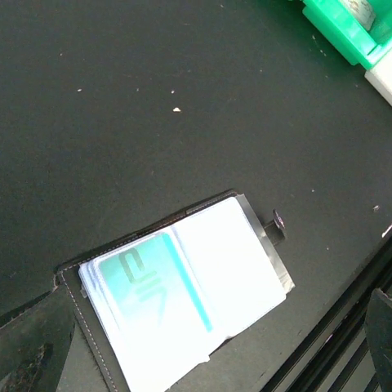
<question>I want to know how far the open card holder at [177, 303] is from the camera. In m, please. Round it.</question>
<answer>0.22 m.</answer>
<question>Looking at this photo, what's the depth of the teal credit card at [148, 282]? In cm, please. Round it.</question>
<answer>22 cm.</answer>
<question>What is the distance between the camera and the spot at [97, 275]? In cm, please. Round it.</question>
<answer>21 cm.</answer>
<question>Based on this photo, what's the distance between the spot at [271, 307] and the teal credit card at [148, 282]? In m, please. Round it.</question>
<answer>0.10 m.</answer>
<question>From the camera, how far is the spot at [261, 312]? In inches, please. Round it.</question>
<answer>10 in.</answer>
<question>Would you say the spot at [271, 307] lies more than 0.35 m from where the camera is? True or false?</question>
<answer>False.</answer>
